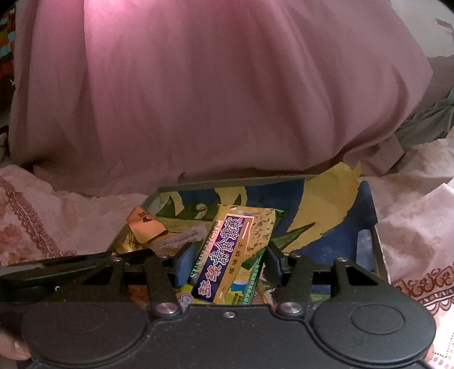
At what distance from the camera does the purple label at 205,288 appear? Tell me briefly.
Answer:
The distance between the lens and the purple label at 205,288 is 115 mm.
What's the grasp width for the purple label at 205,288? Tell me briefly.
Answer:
Edge to edge, the purple label at 205,288 spans 14 mm.
